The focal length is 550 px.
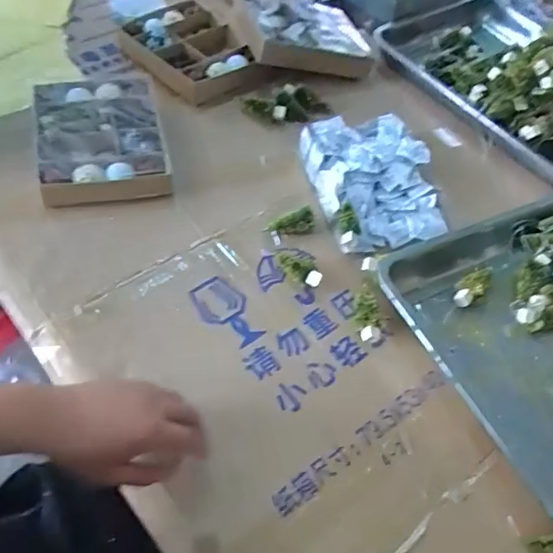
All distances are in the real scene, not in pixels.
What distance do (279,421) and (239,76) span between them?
561 millimetres

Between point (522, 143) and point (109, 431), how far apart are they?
0.732m

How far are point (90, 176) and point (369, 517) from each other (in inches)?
20.44

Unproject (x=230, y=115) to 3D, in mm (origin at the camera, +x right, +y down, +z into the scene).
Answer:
(-71, -251, 863)

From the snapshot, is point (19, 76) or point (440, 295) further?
point (19, 76)

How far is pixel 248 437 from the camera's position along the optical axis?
1.855ft

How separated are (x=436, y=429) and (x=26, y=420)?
405 millimetres

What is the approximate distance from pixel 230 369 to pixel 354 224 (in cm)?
24.8

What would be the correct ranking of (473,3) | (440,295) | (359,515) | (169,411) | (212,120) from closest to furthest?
(169,411), (359,515), (440,295), (212,120), (473,3)

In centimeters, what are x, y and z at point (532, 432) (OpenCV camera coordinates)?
(26.9, 16.4, 58.1)

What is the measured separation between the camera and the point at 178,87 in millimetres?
858

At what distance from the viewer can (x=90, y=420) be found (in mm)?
451

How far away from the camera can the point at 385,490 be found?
1.805 ft

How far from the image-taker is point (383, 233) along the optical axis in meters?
0.755

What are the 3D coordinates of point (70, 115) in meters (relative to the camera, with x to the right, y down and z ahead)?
(-0.284, -0.222, 0.764)

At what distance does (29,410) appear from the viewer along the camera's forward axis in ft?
1.422

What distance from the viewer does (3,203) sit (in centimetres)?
71.5

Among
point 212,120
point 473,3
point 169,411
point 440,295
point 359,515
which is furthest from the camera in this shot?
point 473,3

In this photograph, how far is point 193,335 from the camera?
0.633m

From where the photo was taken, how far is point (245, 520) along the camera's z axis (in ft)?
1.714

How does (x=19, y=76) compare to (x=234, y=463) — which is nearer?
(x=234, y=463)

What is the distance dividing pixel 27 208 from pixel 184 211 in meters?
0.200

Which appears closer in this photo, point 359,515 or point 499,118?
point 359,515
